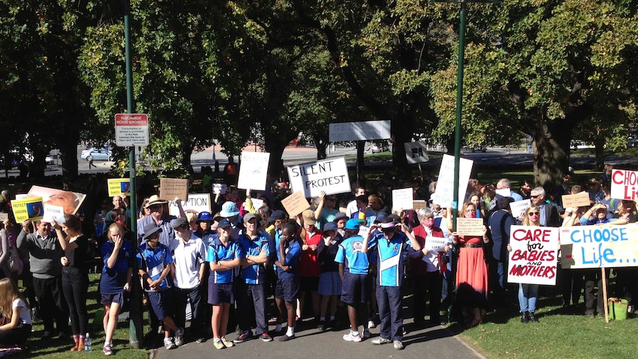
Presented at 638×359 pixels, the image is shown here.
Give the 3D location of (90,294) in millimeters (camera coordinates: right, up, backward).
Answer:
(-3991, -2005, -11141)

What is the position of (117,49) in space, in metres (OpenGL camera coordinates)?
(-4.17, 2.68, -13.17)

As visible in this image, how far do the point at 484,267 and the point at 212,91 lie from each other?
27.1 ft

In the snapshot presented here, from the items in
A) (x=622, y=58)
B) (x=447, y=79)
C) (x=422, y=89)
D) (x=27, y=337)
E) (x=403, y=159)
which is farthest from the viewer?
(x=403, y=159)

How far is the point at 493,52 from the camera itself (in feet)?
52.4

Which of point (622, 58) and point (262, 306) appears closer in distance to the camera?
point (262, 306)

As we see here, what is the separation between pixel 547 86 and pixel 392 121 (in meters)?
9.69

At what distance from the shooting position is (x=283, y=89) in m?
18.9

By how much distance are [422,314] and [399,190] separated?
2547 mm

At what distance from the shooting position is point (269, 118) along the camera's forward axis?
19312mm

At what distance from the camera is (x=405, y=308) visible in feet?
34.2

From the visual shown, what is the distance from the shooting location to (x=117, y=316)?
8.21 metres

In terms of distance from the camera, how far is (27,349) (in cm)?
841

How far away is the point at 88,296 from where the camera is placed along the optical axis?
11000mm

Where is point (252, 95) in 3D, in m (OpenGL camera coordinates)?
(-1.95, 2.47, -18.80)

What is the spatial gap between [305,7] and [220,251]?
1451cm

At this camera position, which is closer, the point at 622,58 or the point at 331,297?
the point at 331,297

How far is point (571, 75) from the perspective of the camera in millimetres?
16172

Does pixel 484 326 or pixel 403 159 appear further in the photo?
pixel 403 159

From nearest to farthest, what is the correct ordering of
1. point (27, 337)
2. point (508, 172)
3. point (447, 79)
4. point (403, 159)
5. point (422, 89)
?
point (27, 337) < point (447, 79) < point (422, 89) < point (403, 159) < point (508, 172)

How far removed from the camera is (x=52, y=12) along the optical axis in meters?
15.5

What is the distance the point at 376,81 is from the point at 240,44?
9163 mm

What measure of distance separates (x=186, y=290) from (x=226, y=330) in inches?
42.4
